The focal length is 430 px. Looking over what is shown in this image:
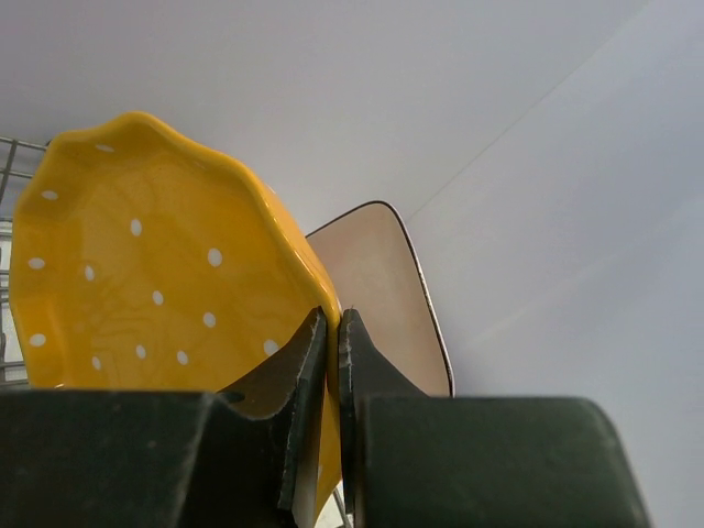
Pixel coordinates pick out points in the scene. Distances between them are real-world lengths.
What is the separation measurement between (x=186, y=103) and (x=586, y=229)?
530mm

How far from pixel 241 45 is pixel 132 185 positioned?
241 mm

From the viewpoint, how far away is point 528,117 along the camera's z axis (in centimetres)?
64.4

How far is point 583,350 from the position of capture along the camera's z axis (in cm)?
60.1

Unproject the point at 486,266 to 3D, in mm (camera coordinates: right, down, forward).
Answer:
(215, -6, 690)

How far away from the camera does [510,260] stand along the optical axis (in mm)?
666

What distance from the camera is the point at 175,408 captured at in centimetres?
3.3

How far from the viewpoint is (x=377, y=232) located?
30.3cm

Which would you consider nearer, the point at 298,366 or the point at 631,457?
the point at 298,366

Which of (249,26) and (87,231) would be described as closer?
(87,231)

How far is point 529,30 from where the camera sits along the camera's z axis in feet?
1.663

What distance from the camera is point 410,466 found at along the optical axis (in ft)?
0.101

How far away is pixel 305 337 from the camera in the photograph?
111 mm

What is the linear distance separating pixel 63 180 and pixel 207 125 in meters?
0.260

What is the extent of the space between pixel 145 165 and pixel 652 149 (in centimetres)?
60.8

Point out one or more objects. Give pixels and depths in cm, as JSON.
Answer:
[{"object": "yellow scalloped plate", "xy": [143, 286], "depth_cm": 19.3}]

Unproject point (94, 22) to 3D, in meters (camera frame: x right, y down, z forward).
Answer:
(-0.185, -0.177, 0.304)

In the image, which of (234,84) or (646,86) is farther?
(646,86)
